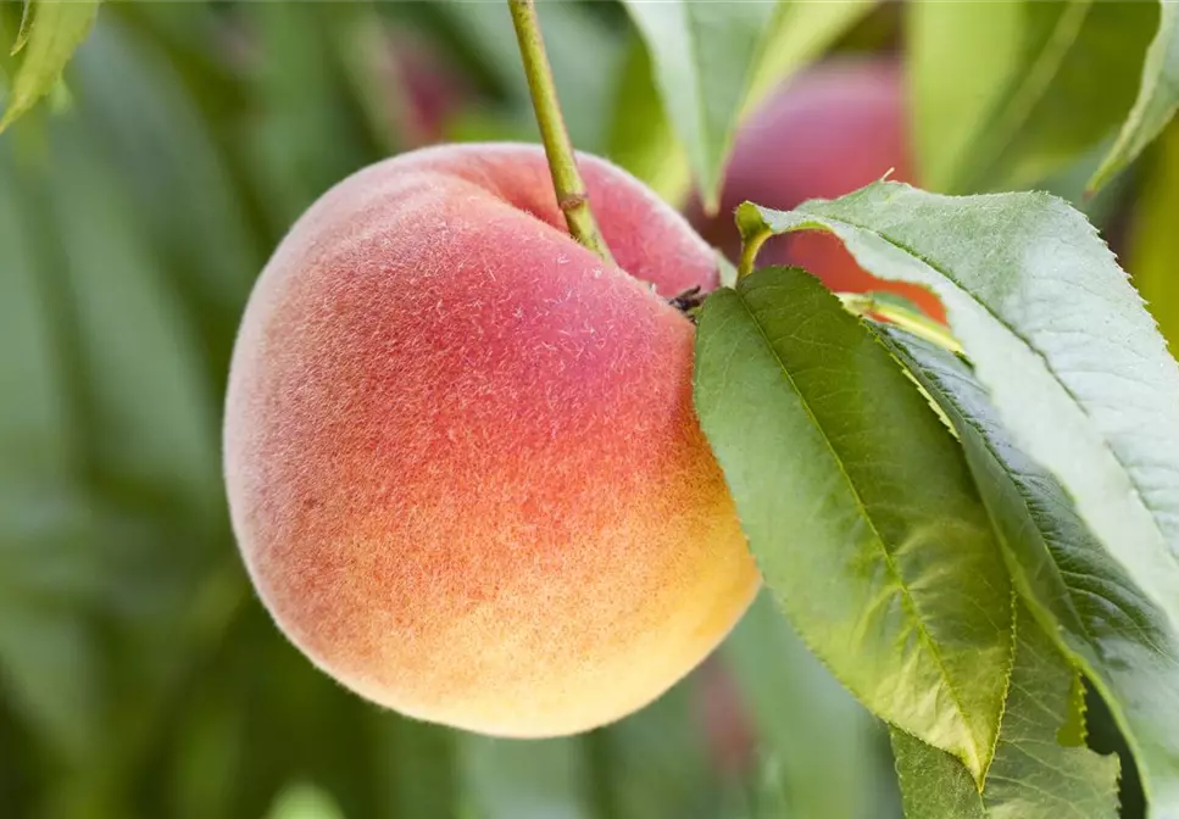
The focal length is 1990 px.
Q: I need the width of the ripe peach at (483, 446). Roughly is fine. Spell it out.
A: Seventy-five millimetres.
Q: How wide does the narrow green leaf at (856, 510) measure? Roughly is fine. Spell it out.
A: Twenty-seven millimetres.
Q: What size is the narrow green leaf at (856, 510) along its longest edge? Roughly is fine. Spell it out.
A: Sixty-three millimetres.
